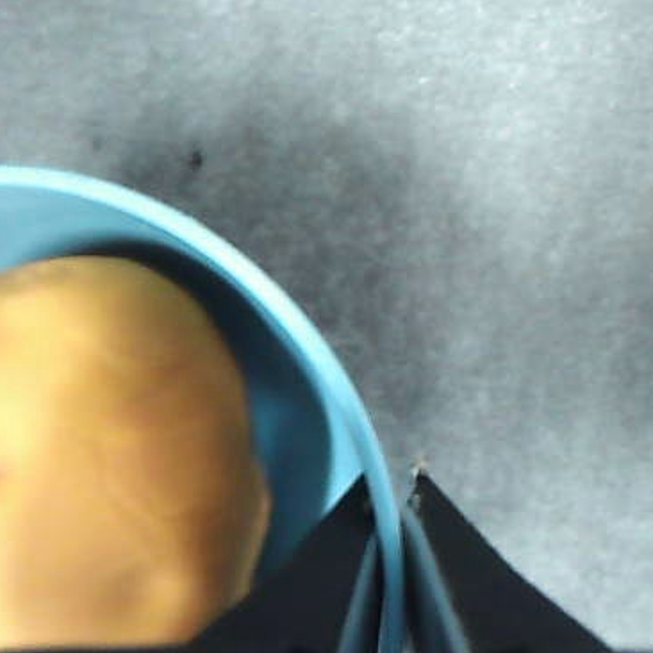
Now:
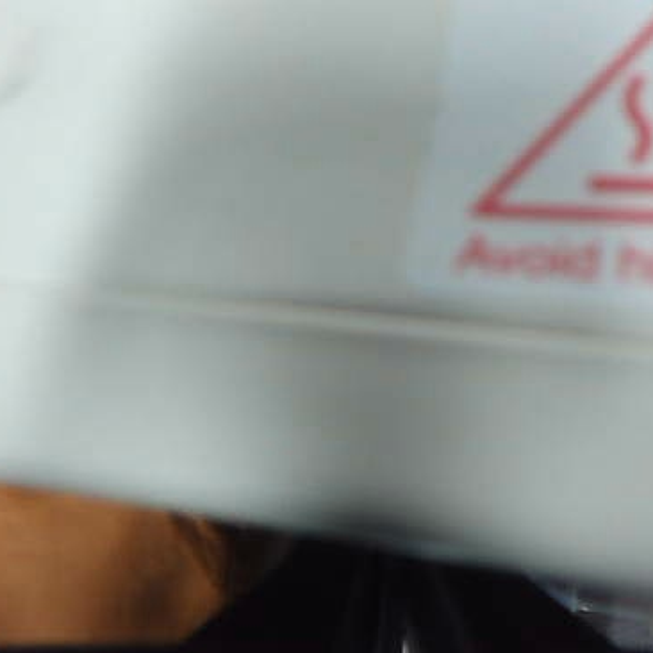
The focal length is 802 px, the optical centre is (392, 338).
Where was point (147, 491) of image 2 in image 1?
out of view
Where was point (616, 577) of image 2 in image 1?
out of view
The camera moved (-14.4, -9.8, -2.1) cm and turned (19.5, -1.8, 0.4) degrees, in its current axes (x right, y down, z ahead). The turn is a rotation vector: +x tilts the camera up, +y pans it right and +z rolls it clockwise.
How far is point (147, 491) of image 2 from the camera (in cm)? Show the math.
In image 1: out of view, so can't triangulate
Estimated depth ≈ 6.9 cm
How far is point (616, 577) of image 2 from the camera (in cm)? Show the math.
In image 1: out of view, so can't triangulate
Estimated depth ≈ 6.0 cm
